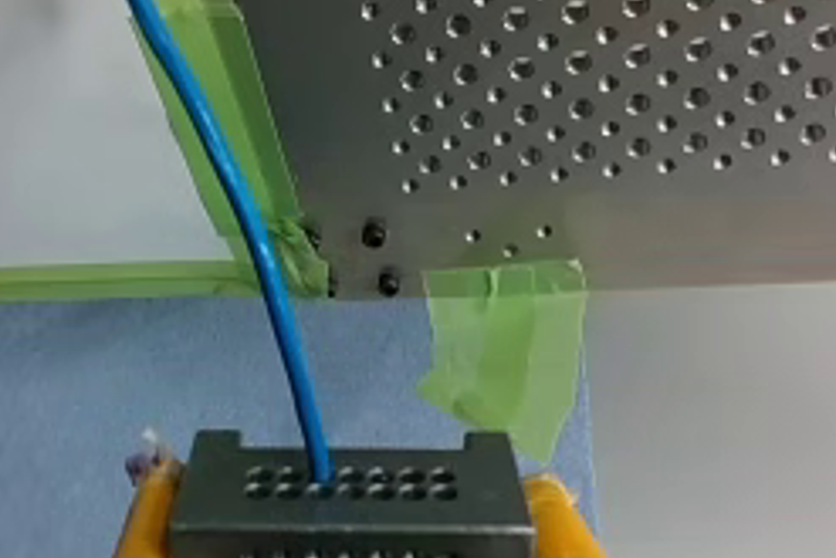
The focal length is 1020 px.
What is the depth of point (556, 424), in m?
0.44
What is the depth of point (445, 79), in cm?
37.8
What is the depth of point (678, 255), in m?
0.43
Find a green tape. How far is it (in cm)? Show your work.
Pixel: (506, 312)
Endpoints: (433, 355), (578, 364)
Span in the image = √((578 - 433)² + (364 - 355)²) = 145 px
Real span ≈ 6.9 cm
Depth = focal length · real span / span in the image = 1020 · 6.9 / 145 = 48.5 cm
